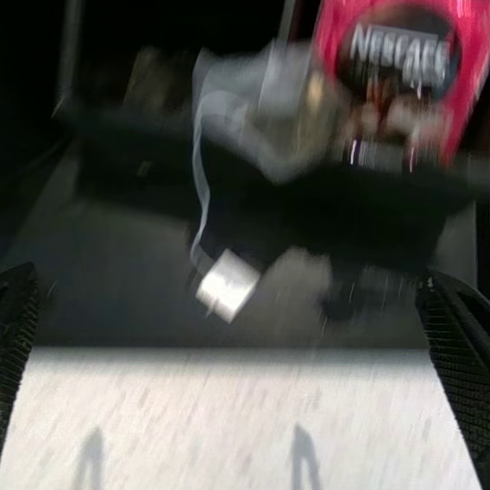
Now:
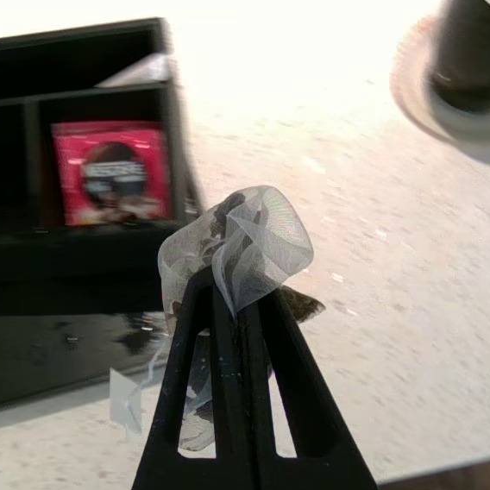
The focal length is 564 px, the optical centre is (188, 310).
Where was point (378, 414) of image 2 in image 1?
out of view
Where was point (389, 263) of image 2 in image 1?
out of view
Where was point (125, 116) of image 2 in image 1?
out of view
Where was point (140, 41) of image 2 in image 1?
out of view
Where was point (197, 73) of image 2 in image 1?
out of view
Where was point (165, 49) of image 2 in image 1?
out of view
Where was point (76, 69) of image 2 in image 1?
out of view
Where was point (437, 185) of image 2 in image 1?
out of view
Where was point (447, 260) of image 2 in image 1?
out of view
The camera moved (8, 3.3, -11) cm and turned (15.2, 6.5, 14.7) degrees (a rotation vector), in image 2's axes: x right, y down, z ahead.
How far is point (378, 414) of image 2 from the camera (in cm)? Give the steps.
Match in image 1: out of view, so can't triangulate
Depth ≈ 35.6 cm
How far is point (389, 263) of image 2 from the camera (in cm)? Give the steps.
Match in image 1: out of view, so can't triangulate
Depth ≈ 38.3 cm
